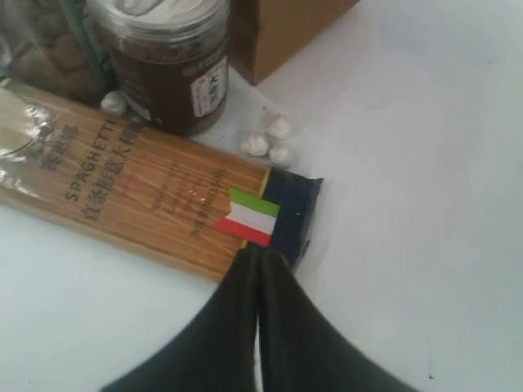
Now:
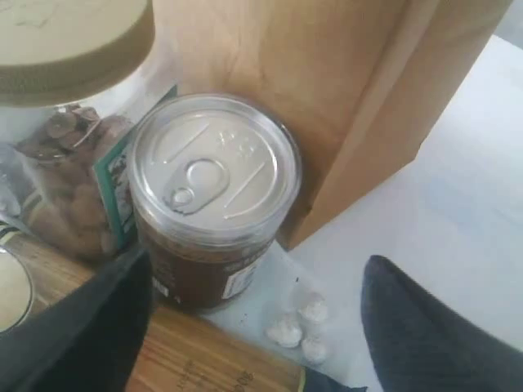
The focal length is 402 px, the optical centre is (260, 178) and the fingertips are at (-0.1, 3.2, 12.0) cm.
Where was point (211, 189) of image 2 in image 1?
out of view
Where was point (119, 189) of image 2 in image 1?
[87, 21]
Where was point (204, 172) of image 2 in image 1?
out of view
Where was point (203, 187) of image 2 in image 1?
out of view
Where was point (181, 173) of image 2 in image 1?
out of view
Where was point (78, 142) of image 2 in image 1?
out of view
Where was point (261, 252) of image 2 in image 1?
[214, 60]
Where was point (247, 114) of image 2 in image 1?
out of view
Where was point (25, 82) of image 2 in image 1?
out of view
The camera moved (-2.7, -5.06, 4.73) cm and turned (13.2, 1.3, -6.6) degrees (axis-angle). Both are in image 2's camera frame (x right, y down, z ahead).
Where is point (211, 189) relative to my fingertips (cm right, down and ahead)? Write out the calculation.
Match in image 1: out of view, so can't triangulate
Estimated depth ≈ 15.6 cm
Right of the camera = (x - centre x) × depth / focal length = (211 - 260) × 15.6 / 402 = -1.9 cm
Down from the camera = (y - centre y) × depth / focal length = (189 - 178) × 15.6 / 402 = 0.4 cm
Offset = (right, down, depth) - fingertips = (-1.9, 0.4, 15.6) - (-0.1, 3.2, 12.0) = (-1.8, -2.8, 3.6) cm
Would closing now pinch that exact spot? no
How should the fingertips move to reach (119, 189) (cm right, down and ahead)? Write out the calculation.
Match in image 1: (87, 21)
Lens distortion: small
Corrected for the turn = (87, 21) rotated by (-13.2, -1.3, 6.6) degrees = (101, 102)
Disparity in y = 102 - 189 = -87 px
Pixels from centre = 102 - 178 = -76 px
Depth = (focal length × move down - pixels from centre × move ahead) / disparity = (402 × (-5.06) - (-76) × 4.73) / (-87) = (-2034.12 - (-359.48)) / (-87) = -1674.64 / (-87) = 19.2 cm
Right of the camera = (x - centre x) × depth / focal length = (119 - 260) × 19.2 / 402 = -6.7 cm
Down from the camera = (y - centre y) × depth / focal length = (189 - 178) × 19.2 / 402 = 0.5 cm
Offset = (right, down, depth) - fingertips = (-6.7, 0.5, 19.2) - (-0.1, 3.2, 12.0) = (-6.6, -2.7, 7.2) cm
Would closing now pinch that exact spot? no
